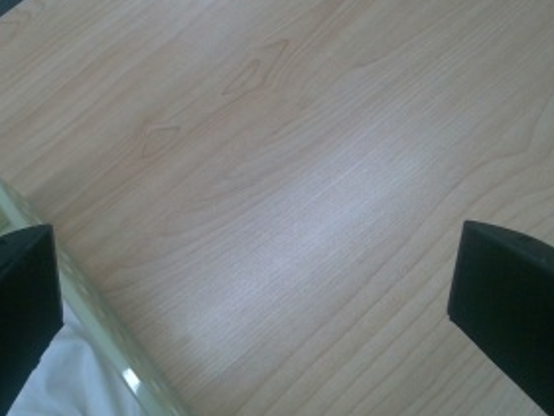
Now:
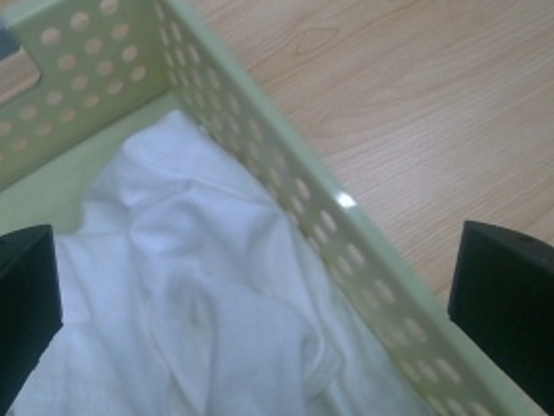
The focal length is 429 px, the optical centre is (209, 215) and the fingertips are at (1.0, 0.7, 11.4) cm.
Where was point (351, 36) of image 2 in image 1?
[191, 133]
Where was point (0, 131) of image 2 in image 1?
out of view
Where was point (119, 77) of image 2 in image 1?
out of view
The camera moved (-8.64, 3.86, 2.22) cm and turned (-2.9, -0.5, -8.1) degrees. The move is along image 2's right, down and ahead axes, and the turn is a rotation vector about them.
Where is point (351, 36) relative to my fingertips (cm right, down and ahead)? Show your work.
In image 1: (191, 133)
Lens distortion: small
With the camera's turn undone = (191, 133) rotated by (2.9, 0.5, 8.1) degrees = (208, 109)
Shift in x = 208 - 351 = -143 px
Pixels from centre = 208 - 209 = -1 px
Depth = (focal length · move right - pixels from centre · move ahead) / shift = (429 · (-8.64) - (-1) · 2.22) / (-143) = (-3706.56 - (-2.22)) / (-143) = -3704.34 / (-143) = 25.9 cm
Right of the camera = (x - centre x) · depth / focal length = (351 - 209) · 25.9 / 429 = 8.6 cm
Down from the camera = (y - centre y) · depth / focal length = (36 - 215) · 25.9 / 429 = -10.8 cm
From the fingertips = (right, down, depth) - fingertips = (8.6, -10.8, 25.9) - (1.0, 0.7, 11.4) = (7.6, -11.5, 14.5) cm
Between the fingers? no
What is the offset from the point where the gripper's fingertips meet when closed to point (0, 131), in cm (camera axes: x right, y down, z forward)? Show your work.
In image 1: out of view, so can't triangulate
Depth ≈ 21.4 cm
Right of the camera = (x - centre x) · depth / focal length = (0 - 209) · 21.4 / 429 = -10.4 cm
Down from the camera = (y - centre y) · depth / focal length = (131 - 215) · 21.4 / 429 = -4.2 cm
From the fingertips = (right, down, depth) - fingertips = (-10.4, -4.2, 21.4) - (1.0, 0.7, 11.4) = (-11.4, -4.9, 10.0) cm
Between the fingers? no
